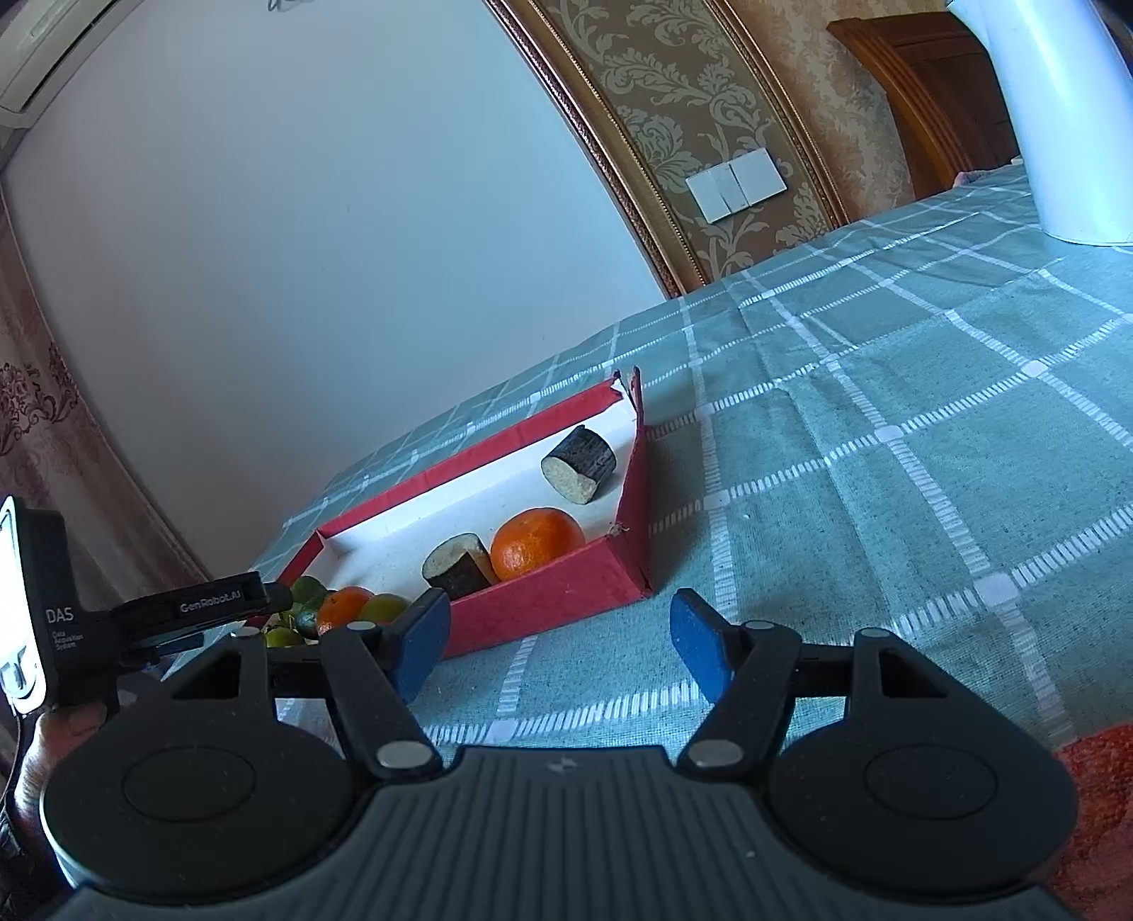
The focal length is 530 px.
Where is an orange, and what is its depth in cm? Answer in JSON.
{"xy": [537, 543], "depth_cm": 23.7}
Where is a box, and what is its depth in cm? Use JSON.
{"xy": [566, 588], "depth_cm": 21.2}
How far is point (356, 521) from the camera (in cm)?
45.2
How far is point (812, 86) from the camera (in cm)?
76.5
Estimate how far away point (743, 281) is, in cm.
56.8
